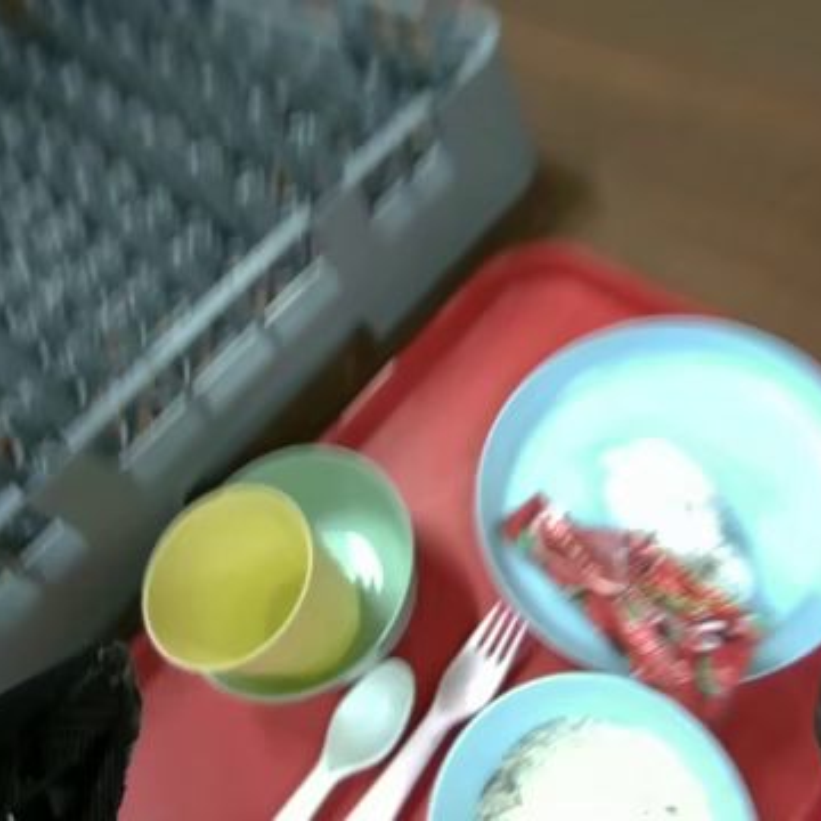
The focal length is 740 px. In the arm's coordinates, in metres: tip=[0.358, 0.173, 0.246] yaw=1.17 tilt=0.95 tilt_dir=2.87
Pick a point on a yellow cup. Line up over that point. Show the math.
Yellow cup: at (247, 589)
Spot straight below the gripper: (584, 775)
Offset right in the image ≈ -0.148 m
Offset up in the image ≈ 0.077 m
Image right, in the arm's axes = (cos(yaw), sin(yaw)) = (cos(1.17), sin(1.17)) = (0.390, 0.921)
Image up, in the arm's axes = (-sin(yaw), cos(yaw)) = (-0.921, 0.390)
Move = offset right × image right + offset up × image up = -0.148 × (0.390, 0.921) + 0.077 × (-0.921, 0.390) = (-0.129, -0.106) m
Target = tip + move = (0.358, 0.173) + (-0.129, -0.106) = (0.229, 0.067) m
Length of the move = √((-0.129)² + (-0.106)²) = 0.167 m
Lined up to begin with (within 0.02 m)? 0.167 ≥ 0.02, so no
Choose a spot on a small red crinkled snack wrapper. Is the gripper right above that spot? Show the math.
Small red crinkled snack wrapper: at (673, 623)
Spot straight below the gripper: (584, 775)
Offset right in the image ≈ 0.041 m
Offset up in the image ≈ 0.054 m
Image right, in the arm's axes = (cos(yaw), sin(yaw)) = (cos(1.17), sin(1.17)) = (0.390, 0.921)
Image up, in the arm's axes = (-sin(yaw), cos(yaw)) = (-0.921, 0.390)
Move = offset right × image right + offset up × image up = 0.041 × (0.390, 0.921) + 0.054 × (-0.921, 0.390) = (-0.034, 0.059) m
Target = tip + move = (0.358, 0.173) + (-0.034, 0.059) = (0.324, 0.232) m
Length of the move = √((-0.034)² + 0.059²) = 0.068 m
Lined up (within 0.02 m)? 0.068 ≥ 0.02, so no
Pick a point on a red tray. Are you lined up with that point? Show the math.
Red tray: at (226, 751)
Spot straight below the gripper: (584, 775)
Offset right in the image ≈ -0.171 m
Offset up in the image ≈ 0.012 m
Image right, in the arm's axes = (cos(yaw), sin(yaw)) = (cos(1.17), sin(1.17)) = (0.390, 0.921)
Image up, in the arm's axes = (-sin(yaw), cos(yaw)) = (-0.921, 0.390)
Move = offset right × image right + offset up × image up = -0.171 × (0.390, 0.921) + 0.012 × (-0.921, 0.390) = (-0.078, -0.153) m
Target = tip + move = (0.358, 0.173) + (-0.078, -0.153) = (0.280, 0.020) m
Length of the move = √((-0.078)² + (-0.153)²) = 0.172 m
Lined up (within 0.02 m)? 0.172 ≥ 0.02, so no
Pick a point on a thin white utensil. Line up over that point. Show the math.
Thin white utensil: at (375, 710)
Spot straight below the gripper: (584, 775)
Offset right in the image ≈ -0.093 m
Offset up in the image ≈ 0.028 m
Image right, in the arm's axes = (cos(yaw), sin(yaw)) = (cos(1.17), sin(1.17)) = (0.390, 0.921)
Image up, in the arm's axes = (-sin(yaw), cos(yaw)) = (-0.921, 0.390)
Move = offset right × image right + offset up × image up = -0.093 × (0.390, 0.921) + 0.028 × (-0.921, 0.390) = (-0.062, -0.075) m
Target = tip + move = (0.358, 0.173) + (-0.062, -0.075) = (0.296, 0.098) m
Length of the move = √((-0.062)² + (-0.075)²) = 0.097 m
Lined up to begin with (within 0.02 m)? 0.097 ≥ 0.02, so no
